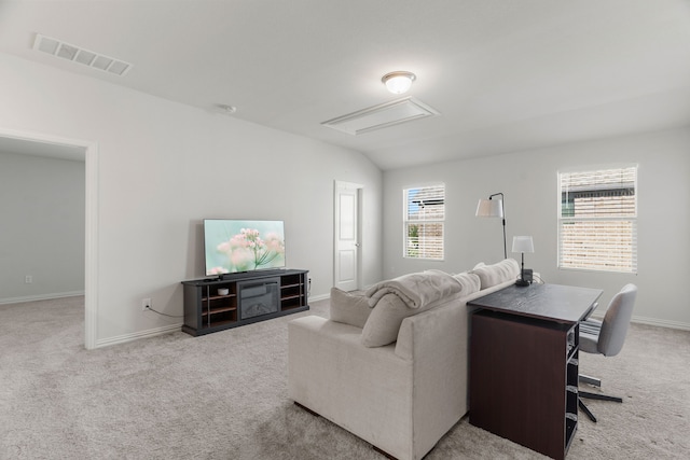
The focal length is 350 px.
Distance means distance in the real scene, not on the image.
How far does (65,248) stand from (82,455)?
18.9 ft

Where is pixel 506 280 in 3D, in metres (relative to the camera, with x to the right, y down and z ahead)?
(1.40, 0.44, 2.99)

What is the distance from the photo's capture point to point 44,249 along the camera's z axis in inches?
237

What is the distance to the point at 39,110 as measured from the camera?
317 cm

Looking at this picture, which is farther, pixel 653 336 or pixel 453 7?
pixel 653 336

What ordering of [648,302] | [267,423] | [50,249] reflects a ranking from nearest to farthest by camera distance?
1. [267,423]
2. [648,302]
3. [50,249]

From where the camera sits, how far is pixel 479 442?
1949 millimetres

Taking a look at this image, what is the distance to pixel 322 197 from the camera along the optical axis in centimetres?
580

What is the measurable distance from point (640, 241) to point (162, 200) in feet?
19.4

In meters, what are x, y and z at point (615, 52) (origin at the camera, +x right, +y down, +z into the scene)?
(2.18, -1.44, 2.79)

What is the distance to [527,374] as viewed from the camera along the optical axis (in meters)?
1.89

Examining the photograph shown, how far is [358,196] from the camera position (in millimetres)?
6664

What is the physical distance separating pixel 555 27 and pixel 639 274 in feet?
11.9

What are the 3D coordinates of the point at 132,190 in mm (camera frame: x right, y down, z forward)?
(-2296, -430, 3729)

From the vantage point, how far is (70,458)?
183 centimetres

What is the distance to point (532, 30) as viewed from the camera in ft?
8.21

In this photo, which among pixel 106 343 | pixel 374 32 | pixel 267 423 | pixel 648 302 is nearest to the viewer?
pixel 267 423

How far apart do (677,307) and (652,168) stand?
5.66ft

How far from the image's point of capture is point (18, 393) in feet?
8.27

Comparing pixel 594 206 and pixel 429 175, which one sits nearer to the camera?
pixel 594 206

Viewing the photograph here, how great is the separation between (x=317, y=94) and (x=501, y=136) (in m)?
2.90

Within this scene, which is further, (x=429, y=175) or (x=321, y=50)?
(x=429, y=175)

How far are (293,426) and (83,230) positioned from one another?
640 cm
